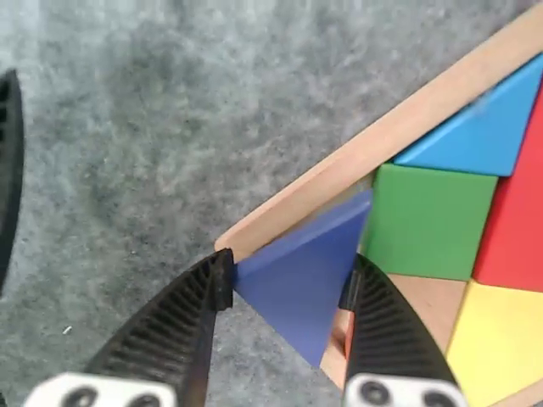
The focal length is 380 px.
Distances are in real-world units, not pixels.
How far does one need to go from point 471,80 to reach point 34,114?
0.138 m

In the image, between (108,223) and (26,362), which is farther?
(26,362)

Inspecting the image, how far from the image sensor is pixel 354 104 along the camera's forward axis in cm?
12.1

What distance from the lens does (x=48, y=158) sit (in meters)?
0.133

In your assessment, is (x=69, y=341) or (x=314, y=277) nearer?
(x=314, y=277)

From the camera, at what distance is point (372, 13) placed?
0.371 feet

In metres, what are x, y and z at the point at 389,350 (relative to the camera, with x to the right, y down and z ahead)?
(0.027, 0.033, 0.085)

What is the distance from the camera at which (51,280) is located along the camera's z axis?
14.8cm

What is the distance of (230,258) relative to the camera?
0.125 m

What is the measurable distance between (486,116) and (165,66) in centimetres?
9.8

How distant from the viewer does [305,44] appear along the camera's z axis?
0.383ft

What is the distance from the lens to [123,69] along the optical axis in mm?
122

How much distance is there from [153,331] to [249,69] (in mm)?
80

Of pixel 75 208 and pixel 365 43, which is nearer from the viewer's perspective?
pixel 365 43

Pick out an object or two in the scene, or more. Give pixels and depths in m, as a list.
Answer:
- dark blue triangle (310, 245): 0.112 m
- green square (433, 220): 0.124 m
- wooden tray (365, 148): 0.122 m

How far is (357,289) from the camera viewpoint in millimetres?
110

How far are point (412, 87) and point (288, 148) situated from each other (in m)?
0.042

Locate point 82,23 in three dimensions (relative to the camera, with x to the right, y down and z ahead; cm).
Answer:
(-5.7, -5.4, 11.9)
